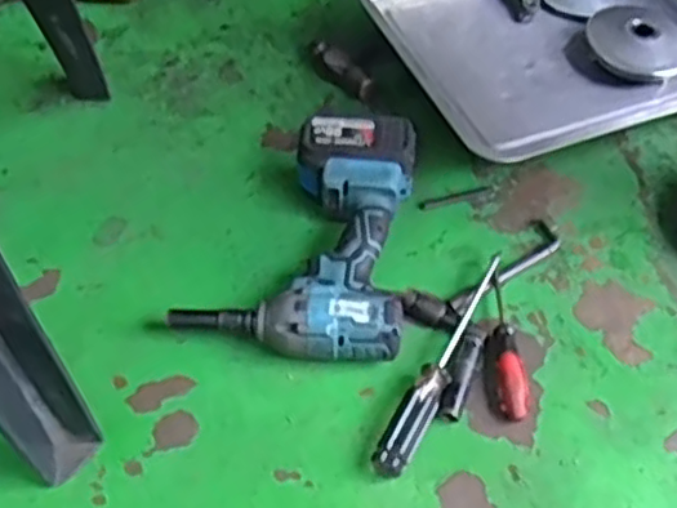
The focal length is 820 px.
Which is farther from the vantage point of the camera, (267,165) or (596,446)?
(267,165)

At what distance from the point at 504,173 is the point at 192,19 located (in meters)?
0.447

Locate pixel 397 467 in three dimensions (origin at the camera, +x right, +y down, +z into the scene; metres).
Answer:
(0.047, 0.171, 0.661)

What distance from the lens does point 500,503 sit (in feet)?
2.163

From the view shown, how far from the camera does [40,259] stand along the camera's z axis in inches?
31.51

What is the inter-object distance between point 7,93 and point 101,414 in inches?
17.45

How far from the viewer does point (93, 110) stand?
921 millimetres

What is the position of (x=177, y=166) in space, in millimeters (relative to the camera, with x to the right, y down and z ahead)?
(-172, -93, 874)

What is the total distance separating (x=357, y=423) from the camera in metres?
0.699

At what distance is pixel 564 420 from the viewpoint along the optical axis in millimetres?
703

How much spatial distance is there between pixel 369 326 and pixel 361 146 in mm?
194

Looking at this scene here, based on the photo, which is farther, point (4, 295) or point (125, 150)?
point (125, 150)

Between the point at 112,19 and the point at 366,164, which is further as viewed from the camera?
the point at 112,19

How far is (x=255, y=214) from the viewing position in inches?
32.99

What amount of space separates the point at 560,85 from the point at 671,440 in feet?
1.421

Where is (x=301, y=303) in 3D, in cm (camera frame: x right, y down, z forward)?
(-3.2, 4.2, 70.5)

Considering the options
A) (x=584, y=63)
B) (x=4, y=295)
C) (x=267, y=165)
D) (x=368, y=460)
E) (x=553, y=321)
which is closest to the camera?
(x=4, y=295)

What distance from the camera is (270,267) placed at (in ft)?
2.621

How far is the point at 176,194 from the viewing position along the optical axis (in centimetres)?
85.3

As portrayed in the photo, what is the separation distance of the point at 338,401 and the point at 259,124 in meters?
0.352

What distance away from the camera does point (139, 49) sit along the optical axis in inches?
39.36

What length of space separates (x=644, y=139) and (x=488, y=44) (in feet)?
0.685

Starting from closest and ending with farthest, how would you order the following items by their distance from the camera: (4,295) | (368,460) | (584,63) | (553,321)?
(4,295)
(368,460)
(553,321)
(584,63)
